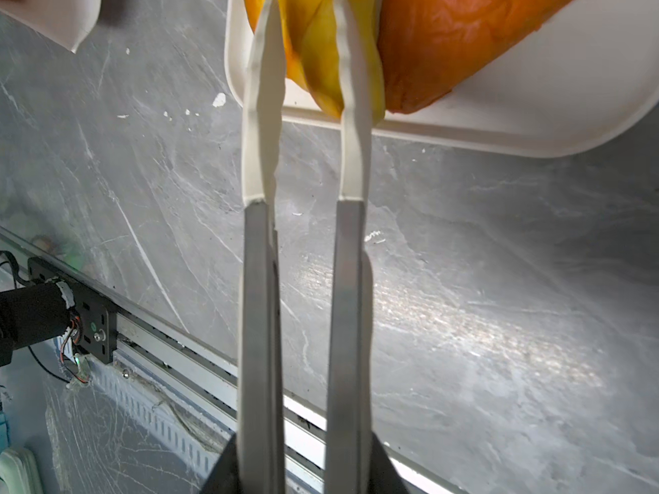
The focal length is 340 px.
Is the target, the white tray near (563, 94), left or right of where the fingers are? right
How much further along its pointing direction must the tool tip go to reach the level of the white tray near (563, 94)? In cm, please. 9.6 cm
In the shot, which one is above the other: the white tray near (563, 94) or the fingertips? the white tray near (563, 94)
